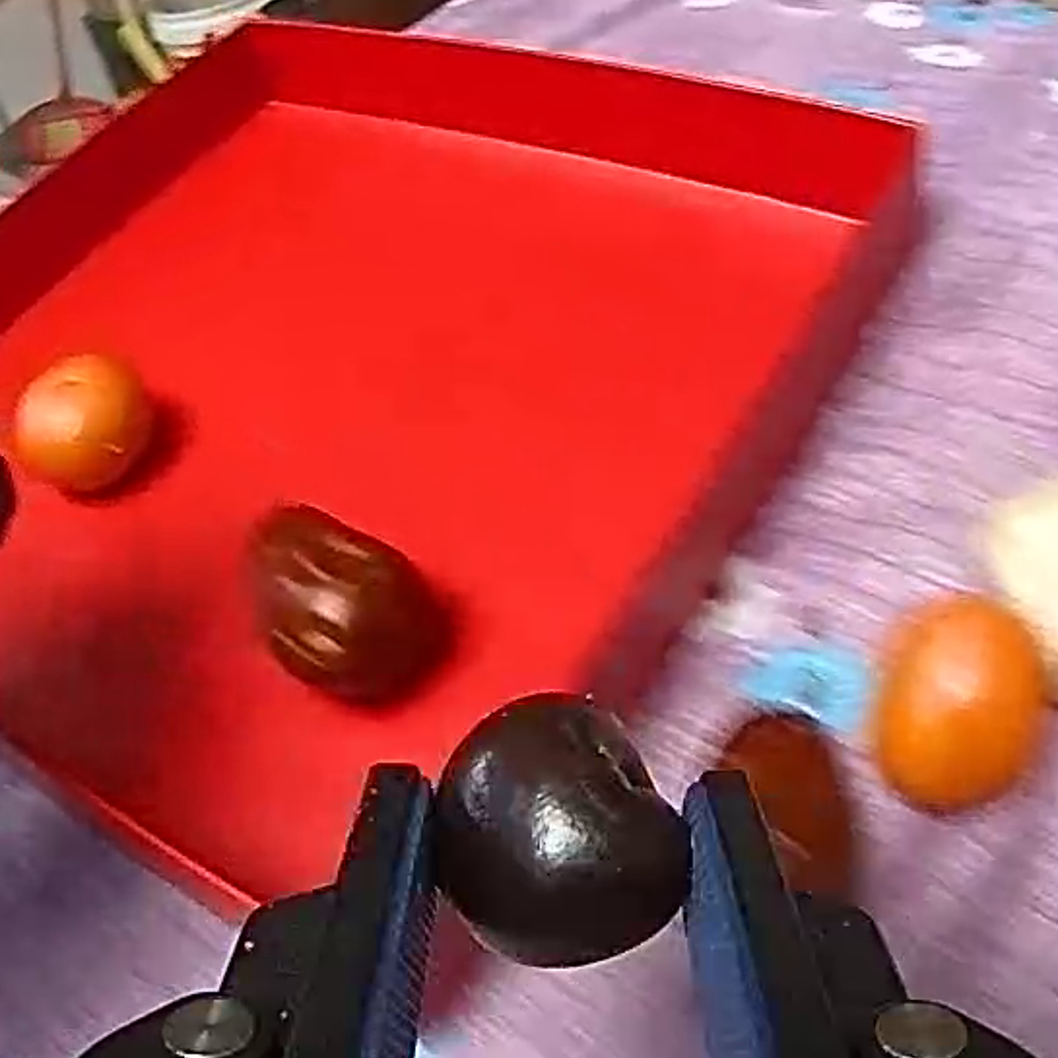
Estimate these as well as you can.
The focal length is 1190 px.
Would a hand coming straight in from the right edge of the frame pass the brown date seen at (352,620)'s horizontal position before reaching the small dark fruit seen at (558,847)'s?
A) no
B) yes
A
By the rule that equal-sized things look smaller with distance, which of two equal-sized objects at these positions would seem largest, the brown date or the small dark fruit seen at (558,847)?
A) the brown date
B) the small dark fruit
B
Trading the positions of the brown date and the small dark fruit seen at (558,847), which of them, the brown date or the small dark fruit seen at (558,847), moves to the right?
A) the small dark fruit
B) the brown date
B
If an editor dragged the two together until they overlapped, respecting occlusion by depth, which of the brown date or the small dark fruit seen at (558,847) would stay fully visible?
A) the brown date
B) the small dark fruit
B
